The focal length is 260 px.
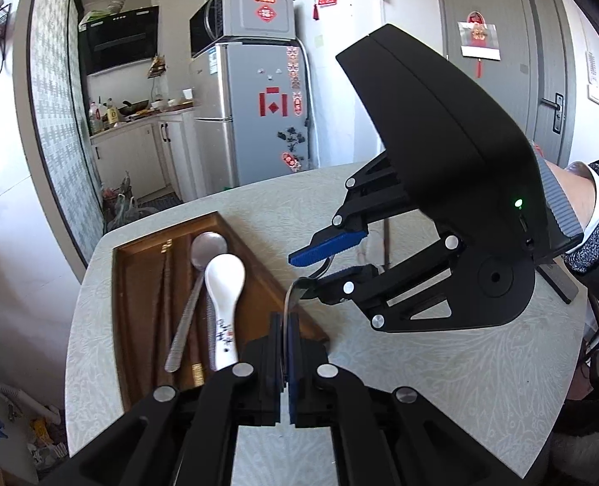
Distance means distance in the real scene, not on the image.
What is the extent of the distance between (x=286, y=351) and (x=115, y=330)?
20.1 centimetres

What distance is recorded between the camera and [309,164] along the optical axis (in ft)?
3.860

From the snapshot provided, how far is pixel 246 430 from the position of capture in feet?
0.498

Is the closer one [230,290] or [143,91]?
[230,290]

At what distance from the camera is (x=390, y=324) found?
4.61 inches

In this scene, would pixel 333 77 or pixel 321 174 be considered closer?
pixel 321 174

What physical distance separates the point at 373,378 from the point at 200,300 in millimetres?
184

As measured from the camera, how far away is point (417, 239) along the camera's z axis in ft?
1.175

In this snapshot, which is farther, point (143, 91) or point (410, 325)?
point (143, 91)

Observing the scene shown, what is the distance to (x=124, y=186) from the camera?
1487 millimetres

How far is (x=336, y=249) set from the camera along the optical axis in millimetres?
167

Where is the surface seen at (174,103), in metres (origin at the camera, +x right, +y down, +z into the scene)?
(-0.920, -1.071, 1.563)

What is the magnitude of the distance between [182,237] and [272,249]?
14.0 centimetres

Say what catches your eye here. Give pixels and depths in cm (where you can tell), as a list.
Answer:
- dark chopstick (386, 245): 34.7 cm
- white ceramic spoon (223, 287): 25.2 cm
- round table (463, 392): 16.2 cm
- tray (119, 312): 21.7 cm
- fork (291, 295)
- metal spoon (207, 247): 30.6 cm

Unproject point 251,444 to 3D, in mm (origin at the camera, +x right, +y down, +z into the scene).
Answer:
(-32, 146, 142)

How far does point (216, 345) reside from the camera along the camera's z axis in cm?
19.3

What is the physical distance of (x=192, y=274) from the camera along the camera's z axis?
0.289 meters

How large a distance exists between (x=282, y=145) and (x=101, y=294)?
93.9 centimetres
